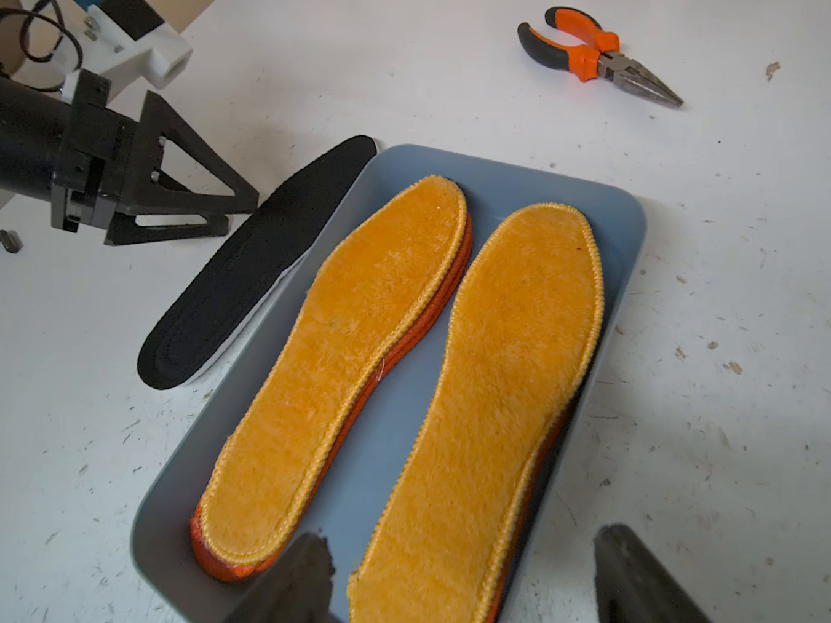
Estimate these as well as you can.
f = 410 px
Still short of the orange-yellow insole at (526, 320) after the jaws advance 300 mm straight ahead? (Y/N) N
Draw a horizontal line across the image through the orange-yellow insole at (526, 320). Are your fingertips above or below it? below
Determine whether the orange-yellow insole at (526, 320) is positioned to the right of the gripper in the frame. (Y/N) Y
